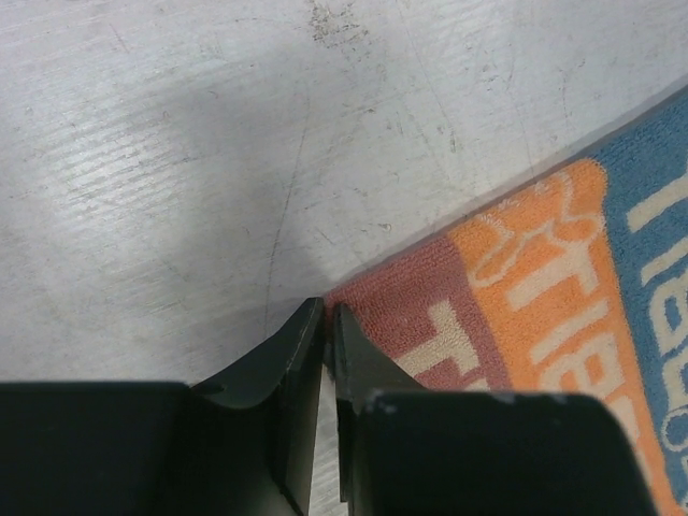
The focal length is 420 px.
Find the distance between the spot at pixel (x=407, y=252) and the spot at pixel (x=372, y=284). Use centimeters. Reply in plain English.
The actual distance between the spot at pixel (x=407, y=252) and the spot at pixel (x=372, y=284) is close to 1.9 cm.

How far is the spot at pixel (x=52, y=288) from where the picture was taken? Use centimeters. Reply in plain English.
The camera is separated from the spot at pixel (x=52, y=288) by 12.8 cm.

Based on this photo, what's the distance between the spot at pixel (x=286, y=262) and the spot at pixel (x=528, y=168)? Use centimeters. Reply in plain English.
The 3D distance between the spot at pixel (x=286, y=262) and the spot at pixel (x=528, y=168) comes to 10.0 cm.

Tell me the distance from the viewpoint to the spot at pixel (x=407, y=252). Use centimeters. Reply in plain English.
The spot at pixel (x=407, y=252) sits 15.8 cm from the camera.

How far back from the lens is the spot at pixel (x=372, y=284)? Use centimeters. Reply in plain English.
From where the picture was taken, the spot at pixel (x=372, y=284) is about 15.3 cm away.

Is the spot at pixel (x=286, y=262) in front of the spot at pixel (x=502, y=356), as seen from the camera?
yes

